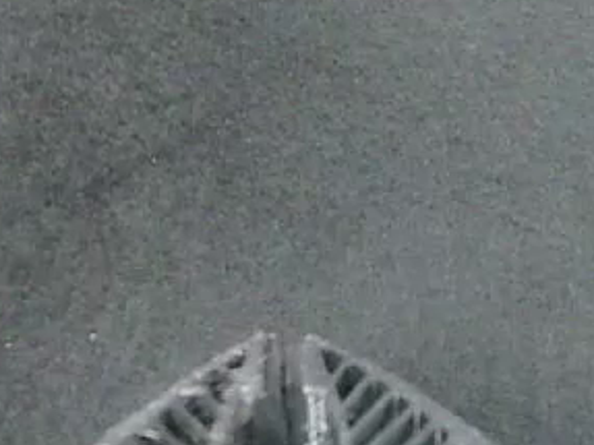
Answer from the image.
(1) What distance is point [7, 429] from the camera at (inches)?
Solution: 6.4 inches
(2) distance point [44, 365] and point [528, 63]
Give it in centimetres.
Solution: 12.8 centimetres
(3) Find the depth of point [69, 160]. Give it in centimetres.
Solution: 18.8 centimetres
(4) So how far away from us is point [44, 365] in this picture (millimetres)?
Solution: 170 millimetres
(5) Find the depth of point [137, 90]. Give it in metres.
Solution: 0.198 metres
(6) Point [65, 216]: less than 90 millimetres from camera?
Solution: no
